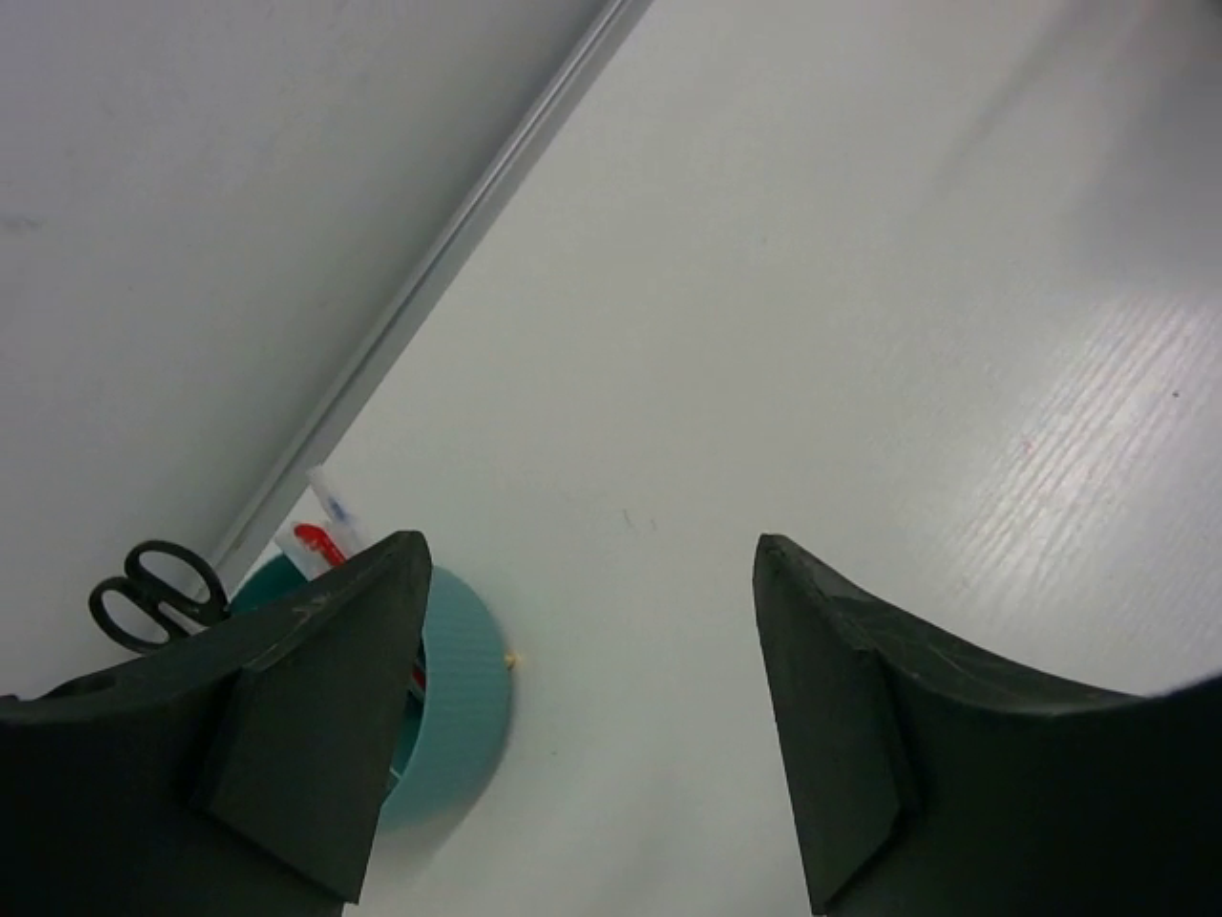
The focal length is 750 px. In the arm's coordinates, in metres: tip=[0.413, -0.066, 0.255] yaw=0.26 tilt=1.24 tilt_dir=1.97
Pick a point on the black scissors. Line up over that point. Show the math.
Black scissors: at (142, 587)
Spot straight below the gripper: (811, 651)
Error right in the picture ~ -0.311 m
Error up in the picture ~ 0.034 m
Picture right, in the arm's axes = (cos(yaw), sin(yaw)) = (cos(0.26), sin(0.26)) = (0.966, 0.257)
Picture up, in the arm's axes = (-sin(yaw), cos(yaw)) = (-0.257, 0.966)
Move = error right * picture right + error up * picture up = -0.311 * (0.966, 0.257) + 0.034 * (-0.257, 0.966) = (-0.309, -0.047) m
Goal = tip + move = (0.413, -0.066) + (-0.309, -0.047) = (0.104, -0.113) m
Length of the move = sqrt((-0.309)**2 + (-0.047)**2) = 0.313 m
Lined up already (within 0.02 m)? 0.313 >= 0.02, so no
